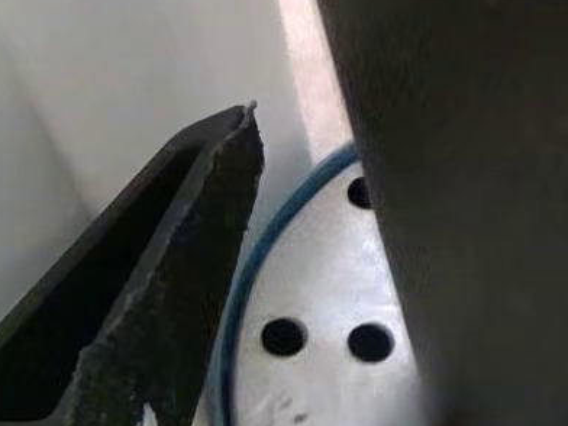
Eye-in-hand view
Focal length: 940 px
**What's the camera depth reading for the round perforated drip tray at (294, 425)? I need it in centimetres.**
16.2 cm

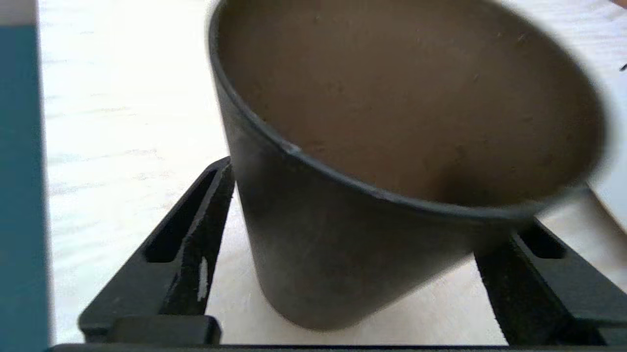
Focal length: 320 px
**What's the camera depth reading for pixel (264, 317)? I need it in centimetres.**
13.5 cm

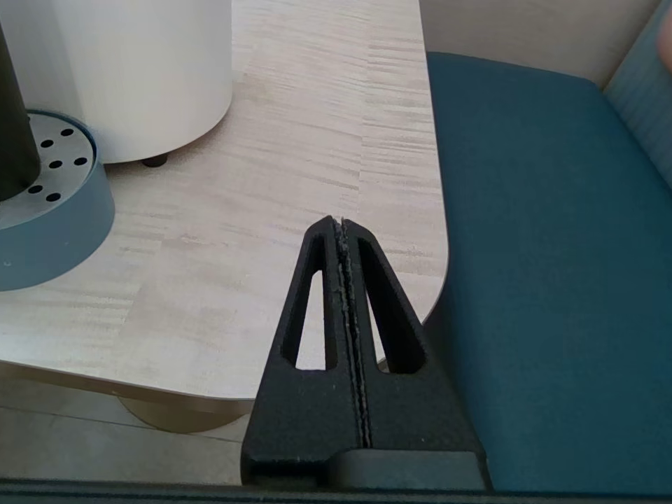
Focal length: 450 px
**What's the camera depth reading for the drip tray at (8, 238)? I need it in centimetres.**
22.8 cm

